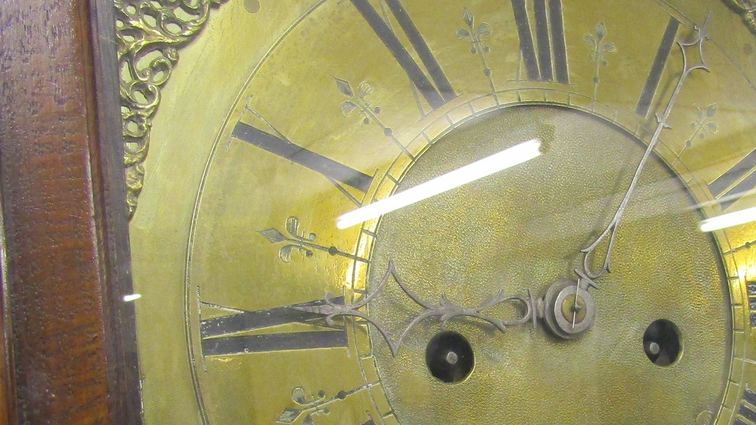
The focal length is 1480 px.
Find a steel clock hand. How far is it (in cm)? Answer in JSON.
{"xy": [663, 119], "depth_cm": 56.7}
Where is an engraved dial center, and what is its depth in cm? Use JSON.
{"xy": [547, 369], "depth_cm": 53.3}
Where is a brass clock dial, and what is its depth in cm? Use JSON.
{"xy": [497, 326], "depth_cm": 52.6}
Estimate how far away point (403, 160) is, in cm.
51.3
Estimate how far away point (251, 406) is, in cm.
48.0
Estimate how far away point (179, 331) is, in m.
0.464
